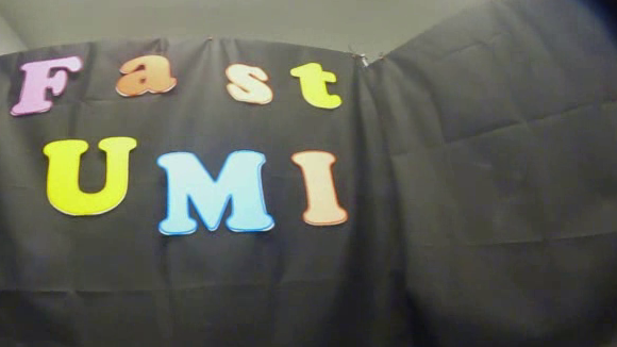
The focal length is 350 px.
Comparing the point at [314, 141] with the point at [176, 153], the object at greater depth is the point at [314, 141].
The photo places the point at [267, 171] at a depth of 1.22 m.
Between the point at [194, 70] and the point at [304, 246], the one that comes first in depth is the point at [304, 246].
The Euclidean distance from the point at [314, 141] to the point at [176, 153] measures 0.52 m.
